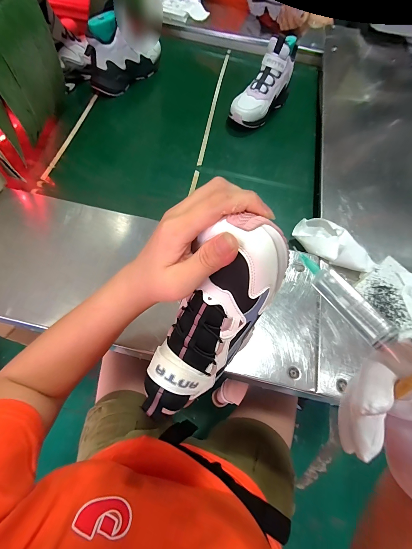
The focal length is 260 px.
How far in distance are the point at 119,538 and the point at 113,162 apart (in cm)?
62.7

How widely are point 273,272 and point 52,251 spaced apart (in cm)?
39.9

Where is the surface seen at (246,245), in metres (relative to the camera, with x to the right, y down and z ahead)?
(0.029, -0.020, 0.182)

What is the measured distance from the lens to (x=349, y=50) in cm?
92.3

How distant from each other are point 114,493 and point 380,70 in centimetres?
125.9

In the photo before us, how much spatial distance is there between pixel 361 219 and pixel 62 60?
2.662 feet

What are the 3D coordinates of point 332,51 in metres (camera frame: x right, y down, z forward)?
(0.408, -0.718, 0.823)

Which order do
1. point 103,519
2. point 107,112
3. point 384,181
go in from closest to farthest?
point 103,519, point 384,181, point 107,112

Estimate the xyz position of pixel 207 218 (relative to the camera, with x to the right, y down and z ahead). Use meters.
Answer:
(0.001, -0.041, 0.185)

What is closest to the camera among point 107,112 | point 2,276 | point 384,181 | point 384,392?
point 384,392

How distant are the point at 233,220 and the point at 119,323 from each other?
0.147m

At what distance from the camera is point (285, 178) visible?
606mm

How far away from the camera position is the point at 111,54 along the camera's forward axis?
621 mm

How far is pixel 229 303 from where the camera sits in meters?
0.215

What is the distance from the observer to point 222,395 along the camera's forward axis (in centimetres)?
95.7

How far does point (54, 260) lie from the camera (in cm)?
43.6

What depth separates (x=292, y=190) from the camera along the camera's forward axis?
0.587 meters

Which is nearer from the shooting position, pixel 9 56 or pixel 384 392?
pixel 384 392

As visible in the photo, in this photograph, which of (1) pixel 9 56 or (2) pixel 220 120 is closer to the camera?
(1) pixel 9 56

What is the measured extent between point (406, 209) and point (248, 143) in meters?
0.388

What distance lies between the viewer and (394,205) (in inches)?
21.65

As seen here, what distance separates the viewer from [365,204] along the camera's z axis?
1.822 feet

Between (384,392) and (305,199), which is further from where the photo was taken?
(305,199)
